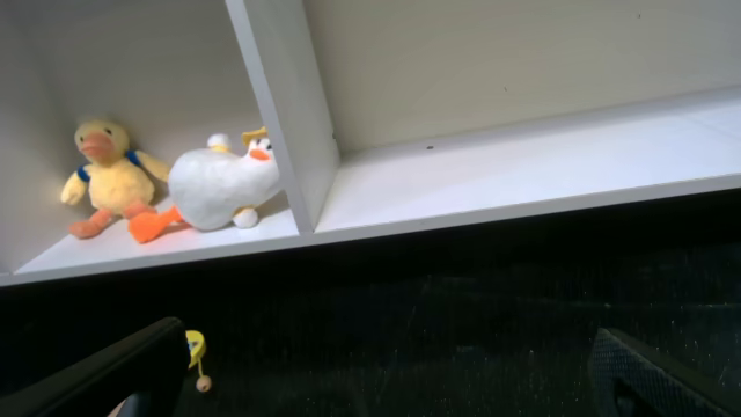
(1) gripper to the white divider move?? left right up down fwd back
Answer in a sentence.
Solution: The three-part move needed to put the fingertips on the white divider is 70 mm left, 2 mm up and 224 mm forward.
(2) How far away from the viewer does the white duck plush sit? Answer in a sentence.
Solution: From the viewpoint of this photo, the white duck plush is 339 mm away.
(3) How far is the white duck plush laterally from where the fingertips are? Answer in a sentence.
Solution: The sideways correction needed to align the end effector with the white duck plush is 137 mm left.
